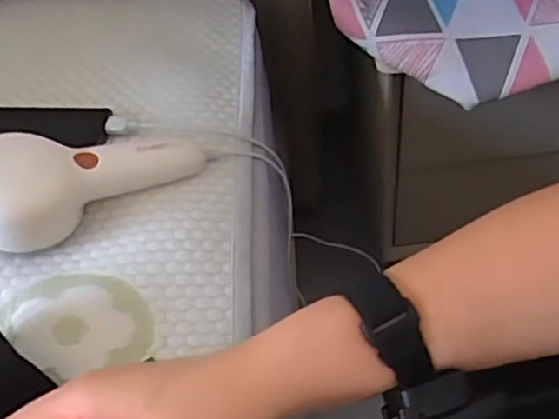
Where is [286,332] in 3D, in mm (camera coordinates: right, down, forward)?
(3, 59, 304)

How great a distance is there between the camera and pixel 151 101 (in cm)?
56.4

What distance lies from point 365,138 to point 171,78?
18.98 inches

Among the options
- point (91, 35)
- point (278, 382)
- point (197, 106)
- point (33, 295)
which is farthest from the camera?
point (91, 35)

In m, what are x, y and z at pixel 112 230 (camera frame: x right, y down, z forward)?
(-0.121, 0.016, 0.479)

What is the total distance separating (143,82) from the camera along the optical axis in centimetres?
58.1

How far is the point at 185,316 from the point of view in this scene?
0.432 meters

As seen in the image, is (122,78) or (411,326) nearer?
(411,326)

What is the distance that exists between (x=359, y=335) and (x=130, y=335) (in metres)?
0.183

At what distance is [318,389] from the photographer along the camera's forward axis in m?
0.295

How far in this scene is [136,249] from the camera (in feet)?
1.518

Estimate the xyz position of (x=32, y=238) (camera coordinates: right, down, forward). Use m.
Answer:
(-0.165, 0.021, 0.446)

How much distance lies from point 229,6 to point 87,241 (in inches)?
12.29

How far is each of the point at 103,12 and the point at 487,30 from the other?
365mm

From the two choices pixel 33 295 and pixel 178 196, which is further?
pixel 178 196

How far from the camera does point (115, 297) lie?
438 millimetres

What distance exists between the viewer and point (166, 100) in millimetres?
567

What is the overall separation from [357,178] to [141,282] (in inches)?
25.79

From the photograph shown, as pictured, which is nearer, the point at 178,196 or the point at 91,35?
the point at 178,196

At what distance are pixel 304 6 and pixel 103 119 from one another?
0.354m

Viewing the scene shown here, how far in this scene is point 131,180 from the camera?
0.485 metres

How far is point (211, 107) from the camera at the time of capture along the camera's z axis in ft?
1.845

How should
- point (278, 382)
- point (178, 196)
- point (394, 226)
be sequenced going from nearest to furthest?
point (278, 382)
point (178, 196)
point (394, 226)
